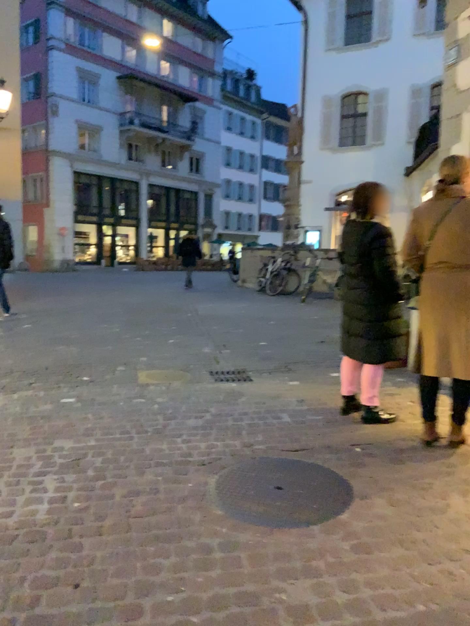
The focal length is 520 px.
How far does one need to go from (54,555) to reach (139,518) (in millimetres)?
393

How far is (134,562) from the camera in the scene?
2021mm

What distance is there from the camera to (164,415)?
369cm

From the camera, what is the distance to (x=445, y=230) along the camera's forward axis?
2949 mm

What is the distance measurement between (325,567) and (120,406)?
2.27 m

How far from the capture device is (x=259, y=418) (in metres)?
3.67

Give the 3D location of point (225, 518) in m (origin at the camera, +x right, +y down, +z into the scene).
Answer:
(-0.04, 0.96, 2.35)

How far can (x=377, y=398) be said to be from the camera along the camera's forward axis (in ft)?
12.7

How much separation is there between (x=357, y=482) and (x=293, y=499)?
0.38 metres

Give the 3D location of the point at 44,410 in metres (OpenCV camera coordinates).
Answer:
(-1.37, 0.76, 3.77)

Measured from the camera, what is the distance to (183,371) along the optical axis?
15.9 feet

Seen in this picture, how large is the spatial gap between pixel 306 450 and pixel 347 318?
96 centimetres

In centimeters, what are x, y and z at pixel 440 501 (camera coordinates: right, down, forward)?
(97, 92, 245)

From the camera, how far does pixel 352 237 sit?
3.46m

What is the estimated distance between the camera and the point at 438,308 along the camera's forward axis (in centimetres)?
297

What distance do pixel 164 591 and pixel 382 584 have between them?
2.56ft

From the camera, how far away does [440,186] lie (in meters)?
3.06

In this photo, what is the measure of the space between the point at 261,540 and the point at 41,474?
50.6 inches
